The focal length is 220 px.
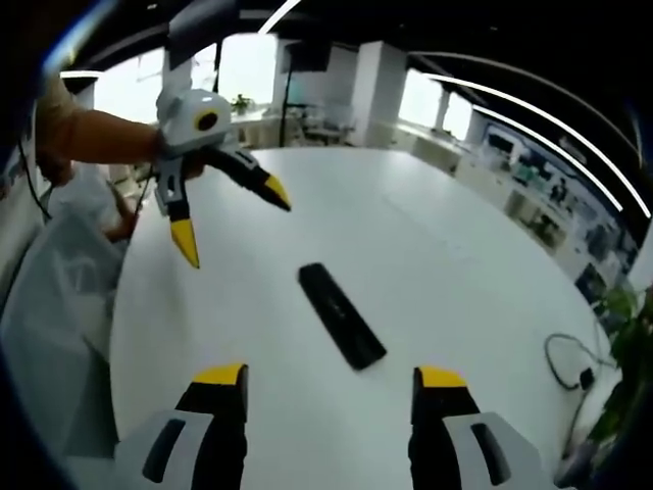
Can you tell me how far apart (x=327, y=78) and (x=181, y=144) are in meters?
3.621

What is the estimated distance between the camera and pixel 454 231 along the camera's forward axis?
0.452 meters

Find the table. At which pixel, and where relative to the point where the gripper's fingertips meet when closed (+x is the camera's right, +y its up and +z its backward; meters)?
[460, 255], offset (0.258, 0.065, -0.253)

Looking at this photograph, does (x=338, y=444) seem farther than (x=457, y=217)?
No

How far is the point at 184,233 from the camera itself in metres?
0.169

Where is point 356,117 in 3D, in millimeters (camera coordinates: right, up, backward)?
(459, 2289, -2901)

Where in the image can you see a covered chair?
(51, 306)

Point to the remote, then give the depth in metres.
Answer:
(342, 314), 0.236 metres

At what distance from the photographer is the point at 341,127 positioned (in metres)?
2.490

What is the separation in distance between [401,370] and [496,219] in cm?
70.2

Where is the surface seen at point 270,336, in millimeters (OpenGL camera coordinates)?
(-61, -81, -216)

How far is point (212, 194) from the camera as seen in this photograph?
430mm

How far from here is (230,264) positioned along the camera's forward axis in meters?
0.283

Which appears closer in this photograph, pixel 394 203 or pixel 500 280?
pixel 500 280

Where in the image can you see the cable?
[587,379]

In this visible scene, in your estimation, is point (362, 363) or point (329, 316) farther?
point (329, 316)

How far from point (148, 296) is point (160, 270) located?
0.167ft

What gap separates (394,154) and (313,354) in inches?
40.94

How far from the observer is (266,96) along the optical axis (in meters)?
2.367

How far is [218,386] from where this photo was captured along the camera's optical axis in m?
0.074

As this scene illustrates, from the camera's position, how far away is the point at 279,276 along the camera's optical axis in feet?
0.921
